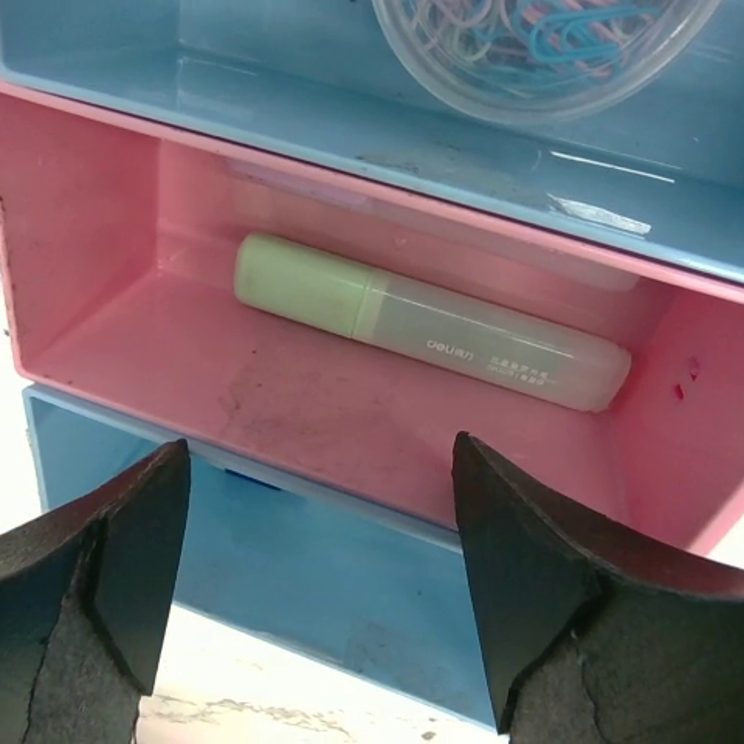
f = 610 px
Question: The pink bin at column 124, row 213 — how far ahead of the fingertips along the approach axis?
a. 0.147 m
b. 0.104 m
c. 0.208 m
d. 0.074 m
Answer: d

Question: Looking at this frame, how far are the fingertips from the light blue bin at column 355, row 585?
a. 0.069 m
b. 0.108 m
Answer: a

Question: can u tell if the pink bin at column 124, row 213 is left or right of gripper
a. left
b. right
Answer: a

